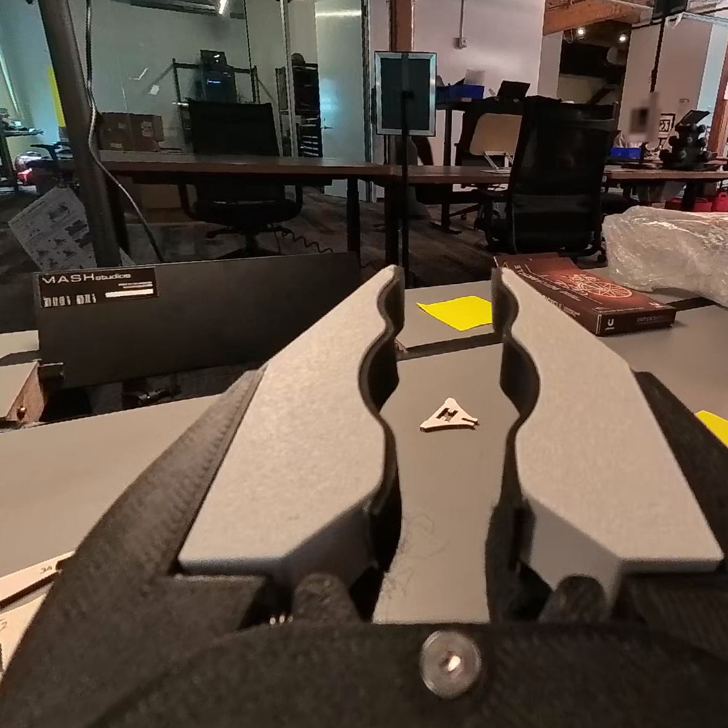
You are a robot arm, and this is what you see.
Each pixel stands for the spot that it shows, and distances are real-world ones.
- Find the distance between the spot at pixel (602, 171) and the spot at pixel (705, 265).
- Around 74 inches
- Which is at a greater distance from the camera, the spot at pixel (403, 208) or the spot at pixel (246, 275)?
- The spot at pixel (403, 208)
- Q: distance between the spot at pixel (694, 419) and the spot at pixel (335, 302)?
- Around 16 inches
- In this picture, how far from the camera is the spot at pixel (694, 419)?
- Around 3 inches
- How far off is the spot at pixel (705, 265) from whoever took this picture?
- Around 18 inches
